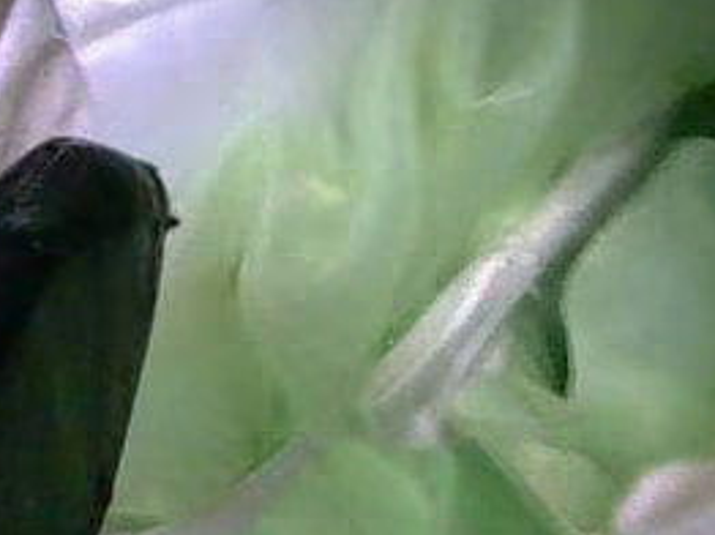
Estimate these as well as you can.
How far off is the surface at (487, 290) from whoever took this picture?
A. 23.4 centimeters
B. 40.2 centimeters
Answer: A
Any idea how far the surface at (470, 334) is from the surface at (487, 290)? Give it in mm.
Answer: 10 millimeters.
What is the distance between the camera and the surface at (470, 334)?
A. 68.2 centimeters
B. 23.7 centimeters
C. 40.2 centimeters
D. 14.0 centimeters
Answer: B
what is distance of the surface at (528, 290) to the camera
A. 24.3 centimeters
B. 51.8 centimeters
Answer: A
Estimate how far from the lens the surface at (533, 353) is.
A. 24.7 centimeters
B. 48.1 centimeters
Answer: A
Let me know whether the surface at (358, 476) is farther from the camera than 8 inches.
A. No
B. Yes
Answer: B
